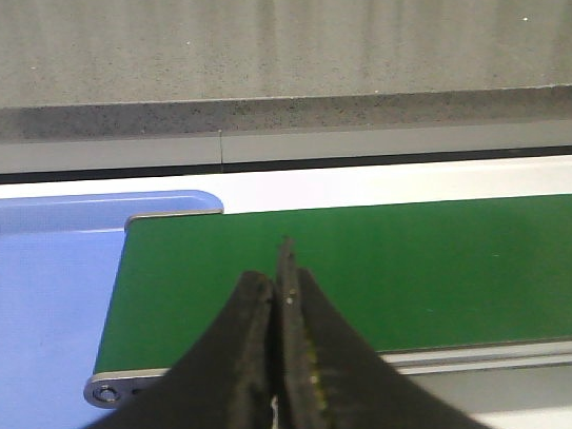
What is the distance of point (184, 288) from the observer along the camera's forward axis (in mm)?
365

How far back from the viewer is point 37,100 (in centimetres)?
54.8

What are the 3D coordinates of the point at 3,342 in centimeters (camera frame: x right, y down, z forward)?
(-21.9, 9.8, 40.5)

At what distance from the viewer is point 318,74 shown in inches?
24.19

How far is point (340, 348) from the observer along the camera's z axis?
7.6cm

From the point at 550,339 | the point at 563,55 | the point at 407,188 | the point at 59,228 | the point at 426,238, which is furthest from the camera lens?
the point at 563,55

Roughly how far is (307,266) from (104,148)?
318mm

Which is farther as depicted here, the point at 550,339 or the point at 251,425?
the point at 550,339

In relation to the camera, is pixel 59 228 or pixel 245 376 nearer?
pixel 245 376

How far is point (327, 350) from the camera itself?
0.247 ft

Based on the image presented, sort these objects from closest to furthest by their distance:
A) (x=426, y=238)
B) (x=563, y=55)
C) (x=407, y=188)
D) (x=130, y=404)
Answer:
(x=130, y=404), (x=426, y=238), (x=407, y=188), (x=563, y=55)

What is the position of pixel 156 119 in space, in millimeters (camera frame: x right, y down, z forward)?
(-143, -105, 563)

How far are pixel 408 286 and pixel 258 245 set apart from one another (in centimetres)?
11.5

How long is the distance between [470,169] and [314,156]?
0.18 m

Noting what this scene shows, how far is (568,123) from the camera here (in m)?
0.62

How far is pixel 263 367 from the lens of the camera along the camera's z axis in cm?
8.3

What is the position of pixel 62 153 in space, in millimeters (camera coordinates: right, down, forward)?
(-254, -69, 581)

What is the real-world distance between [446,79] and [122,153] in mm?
384

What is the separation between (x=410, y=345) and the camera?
1.076 feet

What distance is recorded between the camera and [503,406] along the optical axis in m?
0.38

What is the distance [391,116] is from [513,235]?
0.748 ft

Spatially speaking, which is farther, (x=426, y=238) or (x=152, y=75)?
(x=152, y=75)

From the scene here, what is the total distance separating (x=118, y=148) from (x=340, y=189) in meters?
0.26
